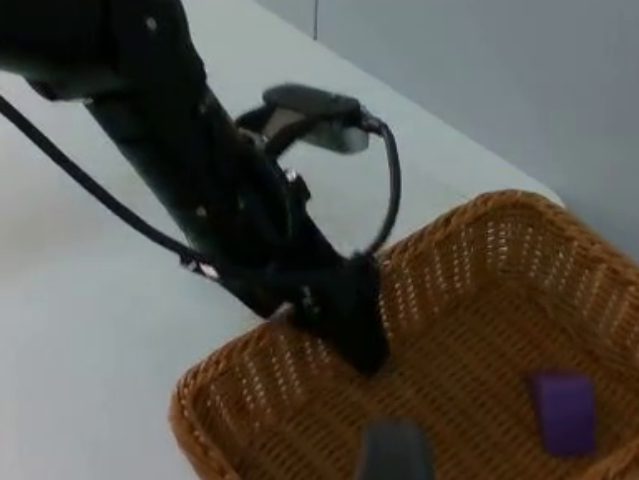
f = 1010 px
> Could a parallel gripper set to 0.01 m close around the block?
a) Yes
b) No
b) No
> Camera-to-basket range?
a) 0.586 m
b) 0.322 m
a) 0.586 m
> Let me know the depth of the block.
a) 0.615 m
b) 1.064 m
a) 0.615 m
